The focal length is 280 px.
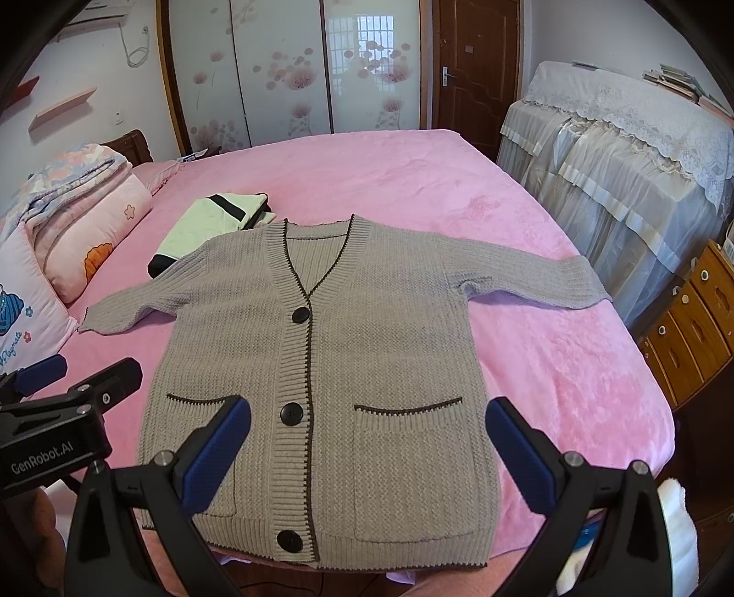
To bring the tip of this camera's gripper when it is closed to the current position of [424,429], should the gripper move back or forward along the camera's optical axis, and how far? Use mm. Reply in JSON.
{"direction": "forward", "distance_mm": 184}

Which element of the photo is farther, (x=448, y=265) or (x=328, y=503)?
(x=448, y=265)

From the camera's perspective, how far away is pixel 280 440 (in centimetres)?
30.8

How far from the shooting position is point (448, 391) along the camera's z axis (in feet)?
1.123

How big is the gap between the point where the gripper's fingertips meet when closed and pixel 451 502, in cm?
22.6

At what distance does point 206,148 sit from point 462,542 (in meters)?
2.893

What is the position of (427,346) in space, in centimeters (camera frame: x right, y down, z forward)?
(8.4, 4.2, 39.8)

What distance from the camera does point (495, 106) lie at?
2.107 metres

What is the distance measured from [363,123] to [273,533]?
2395 millimetres

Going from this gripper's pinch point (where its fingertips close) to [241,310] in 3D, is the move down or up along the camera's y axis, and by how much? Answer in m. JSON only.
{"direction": "up", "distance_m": 0.049}

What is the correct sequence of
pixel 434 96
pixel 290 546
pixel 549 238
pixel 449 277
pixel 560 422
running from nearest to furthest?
pixel 290 546 → pixel 560 422 → pixel 449 277 → pixel 549 238 → pixel 434 96

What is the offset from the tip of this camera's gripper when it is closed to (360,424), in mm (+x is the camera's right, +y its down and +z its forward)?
(-11, 90, 190)

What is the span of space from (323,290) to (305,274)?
62 mm

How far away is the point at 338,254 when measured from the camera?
0.557 metres

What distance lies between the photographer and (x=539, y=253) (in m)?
0.542

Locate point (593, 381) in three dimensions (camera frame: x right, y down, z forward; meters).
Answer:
(0.348, 0.099, 0.329)

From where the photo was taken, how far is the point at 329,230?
1.988 ft

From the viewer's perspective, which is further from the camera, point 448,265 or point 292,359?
point 448,265

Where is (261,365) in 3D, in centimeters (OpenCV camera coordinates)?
(-15.4, 6.9, 38.4)

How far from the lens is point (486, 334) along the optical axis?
1.340ft

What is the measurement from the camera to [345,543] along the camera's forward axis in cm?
23.4

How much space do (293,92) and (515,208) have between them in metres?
1.979

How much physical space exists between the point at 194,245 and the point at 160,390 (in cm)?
37.3

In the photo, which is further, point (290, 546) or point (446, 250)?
point (446, 250)

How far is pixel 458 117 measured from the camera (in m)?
2.260

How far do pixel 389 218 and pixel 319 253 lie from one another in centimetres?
20.1

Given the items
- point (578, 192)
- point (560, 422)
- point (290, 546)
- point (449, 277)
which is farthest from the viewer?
point (578, 192)
